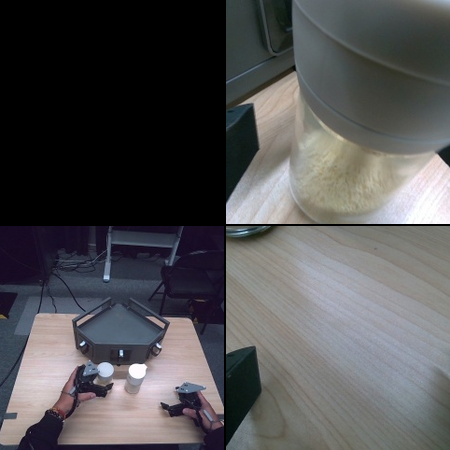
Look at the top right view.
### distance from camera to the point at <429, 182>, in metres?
0.141 metres

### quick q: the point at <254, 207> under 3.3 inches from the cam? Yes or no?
No

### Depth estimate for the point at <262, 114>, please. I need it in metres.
0.153 metres

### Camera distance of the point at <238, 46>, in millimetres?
128 millimetres

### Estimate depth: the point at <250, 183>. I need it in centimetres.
12.0 centimetres

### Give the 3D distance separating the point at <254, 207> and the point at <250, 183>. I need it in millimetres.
14 millimetres

